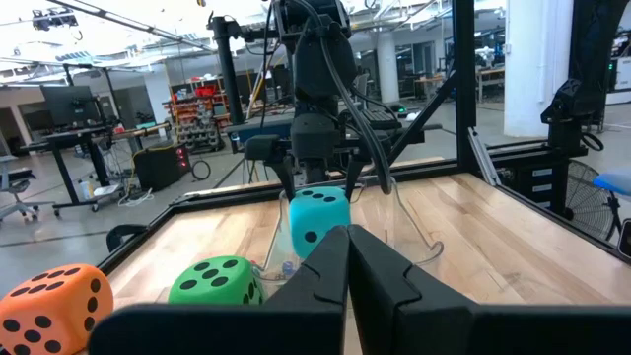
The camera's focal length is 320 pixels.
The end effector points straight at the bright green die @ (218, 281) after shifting 11.1 centimeters to the left and 14.8 centimeters down.
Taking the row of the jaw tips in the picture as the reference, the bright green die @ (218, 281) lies below it.
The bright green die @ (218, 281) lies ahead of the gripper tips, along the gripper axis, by 16.7 centimeters.
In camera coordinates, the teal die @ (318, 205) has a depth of 41.2 centimeters.
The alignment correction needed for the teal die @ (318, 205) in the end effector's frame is 1.0 centimeters to the left and 11.6 centimeters down.
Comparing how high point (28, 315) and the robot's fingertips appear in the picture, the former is lower.
